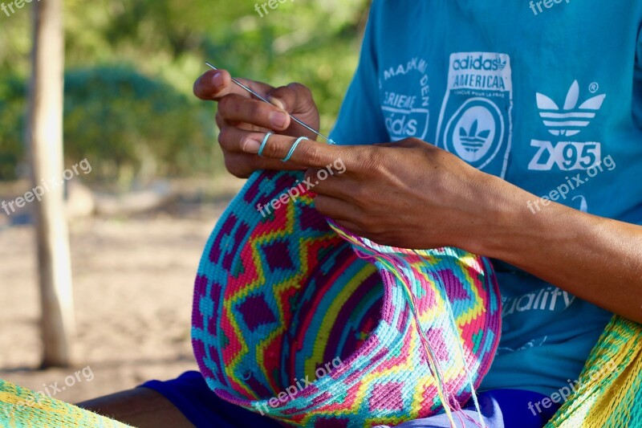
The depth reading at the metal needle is 80.8 cm.
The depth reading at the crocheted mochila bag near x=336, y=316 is 81.6 cm.
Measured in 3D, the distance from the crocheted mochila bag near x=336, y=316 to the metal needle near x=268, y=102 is 15.6 cm.
